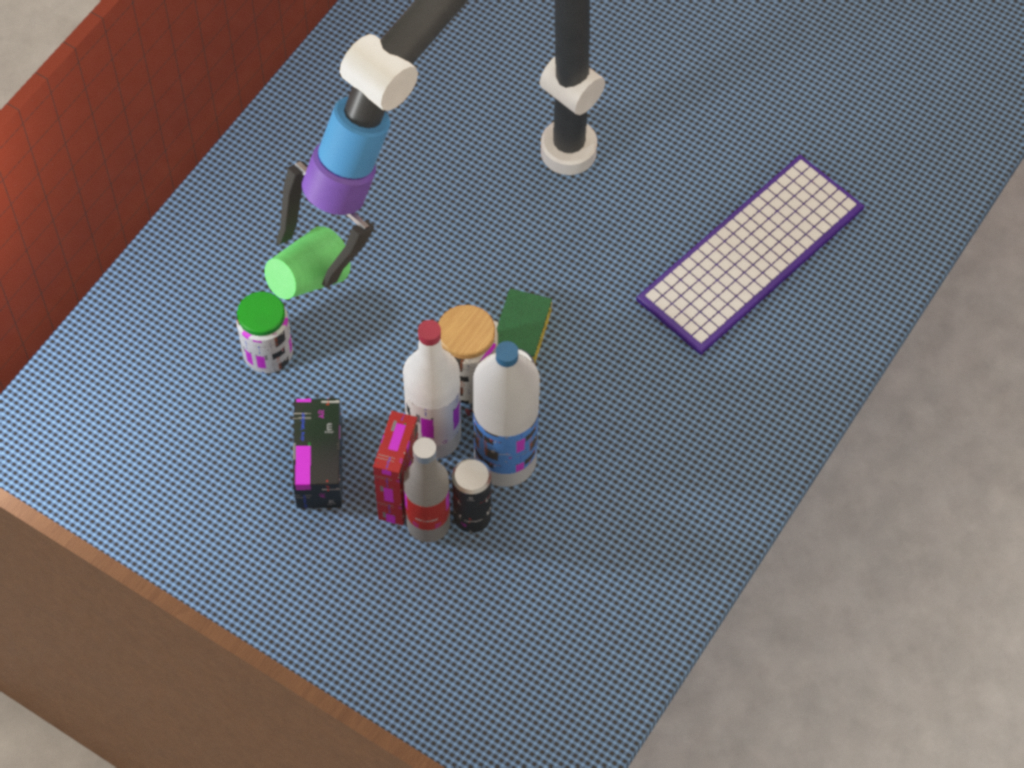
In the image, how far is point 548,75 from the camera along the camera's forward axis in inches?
129.47

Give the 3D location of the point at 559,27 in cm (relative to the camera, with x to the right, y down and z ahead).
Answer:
(6.6, -49.2, 315.3)

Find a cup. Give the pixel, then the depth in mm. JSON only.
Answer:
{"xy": [305, 263], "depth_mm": 2981}

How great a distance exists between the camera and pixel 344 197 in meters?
2.88

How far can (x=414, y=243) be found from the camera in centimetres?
338.6

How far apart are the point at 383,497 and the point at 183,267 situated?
1.705 feet

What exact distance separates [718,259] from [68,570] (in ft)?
3.53

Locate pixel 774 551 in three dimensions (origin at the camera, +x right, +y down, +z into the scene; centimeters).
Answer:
(44.5, 28.4, 386.6)

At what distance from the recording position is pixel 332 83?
3522 millimetres

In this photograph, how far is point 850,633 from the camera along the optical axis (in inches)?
149.48

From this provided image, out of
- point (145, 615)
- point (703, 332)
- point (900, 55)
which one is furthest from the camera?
point (900, 55)

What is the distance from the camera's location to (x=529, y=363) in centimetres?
300.4

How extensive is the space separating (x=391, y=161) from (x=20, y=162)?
2.043 feet

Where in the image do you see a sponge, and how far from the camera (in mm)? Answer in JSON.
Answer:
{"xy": [524, 320], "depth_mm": 3284}

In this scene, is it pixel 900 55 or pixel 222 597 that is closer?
pixel 222 597

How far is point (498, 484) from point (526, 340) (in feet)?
0.72

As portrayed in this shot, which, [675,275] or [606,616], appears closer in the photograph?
[606,616]

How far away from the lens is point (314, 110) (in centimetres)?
349.8

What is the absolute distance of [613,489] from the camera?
3198 millimetres
